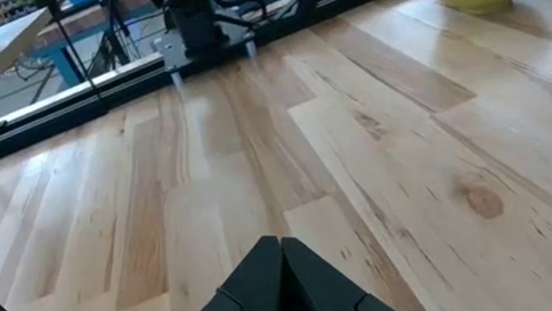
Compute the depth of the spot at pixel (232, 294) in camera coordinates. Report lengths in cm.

7.1

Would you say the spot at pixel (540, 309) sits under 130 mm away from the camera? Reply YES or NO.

NO

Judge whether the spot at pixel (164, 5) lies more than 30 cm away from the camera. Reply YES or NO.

YES

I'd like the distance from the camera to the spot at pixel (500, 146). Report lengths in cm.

29.8

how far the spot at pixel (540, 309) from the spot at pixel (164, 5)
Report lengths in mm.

520

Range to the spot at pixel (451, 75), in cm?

39.4

